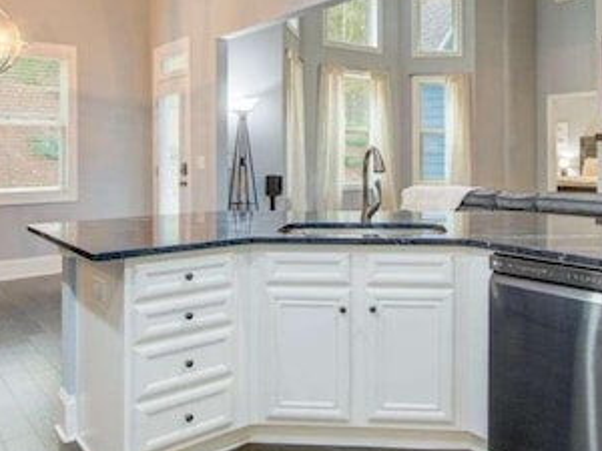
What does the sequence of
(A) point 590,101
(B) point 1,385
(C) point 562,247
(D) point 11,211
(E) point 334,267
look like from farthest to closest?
(A) point 590,101
(D) point 11,211
(B) point 1,385
(E) point 334,267
(C) point 562,247

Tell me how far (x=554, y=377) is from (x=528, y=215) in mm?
1283

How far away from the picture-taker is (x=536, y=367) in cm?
220

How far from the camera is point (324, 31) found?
7.49 m

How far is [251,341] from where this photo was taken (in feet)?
8.82

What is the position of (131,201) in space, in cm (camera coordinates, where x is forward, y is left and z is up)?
(711, 192, 32)

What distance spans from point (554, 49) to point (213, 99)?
5906mm

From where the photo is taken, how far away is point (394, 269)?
2.54 m

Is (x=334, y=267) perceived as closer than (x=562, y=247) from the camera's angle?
No

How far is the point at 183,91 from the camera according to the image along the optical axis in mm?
6043

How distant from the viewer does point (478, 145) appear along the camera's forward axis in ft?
27.5

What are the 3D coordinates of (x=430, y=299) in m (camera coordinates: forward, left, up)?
(2.52, -0.56, -0.31)

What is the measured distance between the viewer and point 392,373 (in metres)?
2.60

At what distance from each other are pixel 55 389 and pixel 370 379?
186 cm

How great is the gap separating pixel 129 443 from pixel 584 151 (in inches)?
311

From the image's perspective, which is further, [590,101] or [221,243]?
[590,101]

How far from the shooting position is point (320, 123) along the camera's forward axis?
298 inches

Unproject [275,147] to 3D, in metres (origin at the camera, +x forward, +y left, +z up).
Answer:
(6.64, 0.26, 0.90)

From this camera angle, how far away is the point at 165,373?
2.47 metres

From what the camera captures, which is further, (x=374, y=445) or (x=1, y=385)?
(x=1, y=385)

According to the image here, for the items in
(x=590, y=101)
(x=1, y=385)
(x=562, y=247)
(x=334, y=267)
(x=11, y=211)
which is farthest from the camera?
(x=590, y=101)

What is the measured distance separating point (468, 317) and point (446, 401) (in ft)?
1.23

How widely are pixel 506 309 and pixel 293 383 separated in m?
0.99
